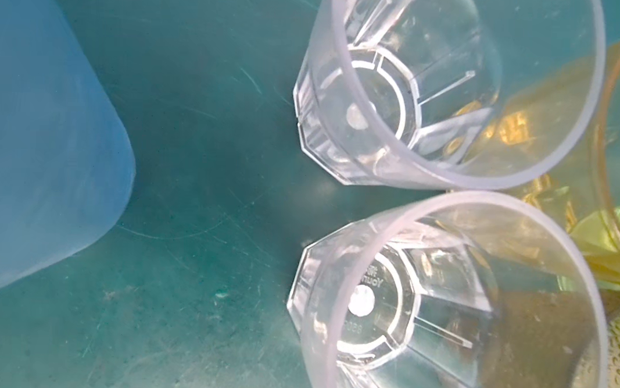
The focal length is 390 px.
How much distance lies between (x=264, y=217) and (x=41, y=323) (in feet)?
0.320

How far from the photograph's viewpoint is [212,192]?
17.3 centimetres

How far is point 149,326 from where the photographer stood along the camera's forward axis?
16.3 cm

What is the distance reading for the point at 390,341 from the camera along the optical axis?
18.8 centimetres

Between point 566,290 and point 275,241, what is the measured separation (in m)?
0.111

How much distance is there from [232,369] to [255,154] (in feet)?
0.293

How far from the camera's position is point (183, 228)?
169 millimetres

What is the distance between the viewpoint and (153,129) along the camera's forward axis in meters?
0.168

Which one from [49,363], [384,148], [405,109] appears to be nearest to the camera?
[384,148]

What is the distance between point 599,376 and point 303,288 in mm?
108

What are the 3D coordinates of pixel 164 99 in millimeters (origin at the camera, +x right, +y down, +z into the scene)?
(-64, -38, 169)

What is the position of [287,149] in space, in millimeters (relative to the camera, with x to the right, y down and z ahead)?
(-11, -19, 182)

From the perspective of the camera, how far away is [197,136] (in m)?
0.172

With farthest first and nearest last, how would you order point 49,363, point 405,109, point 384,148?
1. point 405,109
2. point 49,363
3. point 384,148

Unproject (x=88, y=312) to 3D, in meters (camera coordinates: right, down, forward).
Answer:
(-0.091, 0.045, 0.158)

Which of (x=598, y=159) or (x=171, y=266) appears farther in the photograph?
(x=171, y=266)

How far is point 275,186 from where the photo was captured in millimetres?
180

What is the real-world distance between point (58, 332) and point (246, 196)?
0.297 ft

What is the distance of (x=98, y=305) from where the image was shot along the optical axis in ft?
0.521

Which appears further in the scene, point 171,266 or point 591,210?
point 171,266

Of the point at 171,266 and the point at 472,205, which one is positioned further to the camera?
the point at 171,266

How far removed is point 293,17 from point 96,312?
5.87 inches

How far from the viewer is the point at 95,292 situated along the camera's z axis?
0.521 feet
